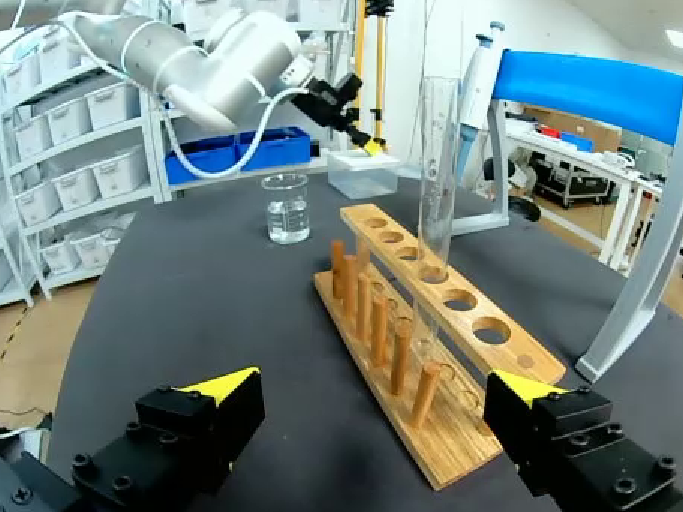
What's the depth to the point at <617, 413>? 157 millimeters
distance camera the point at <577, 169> 2389 millimeters
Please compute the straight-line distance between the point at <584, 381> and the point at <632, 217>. 1647 millimeters
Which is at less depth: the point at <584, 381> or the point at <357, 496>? the point at <357, 496>
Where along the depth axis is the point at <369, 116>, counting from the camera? 2269 millimeters
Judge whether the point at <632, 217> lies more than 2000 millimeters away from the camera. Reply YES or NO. NO
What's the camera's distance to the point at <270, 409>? 210 millimeters
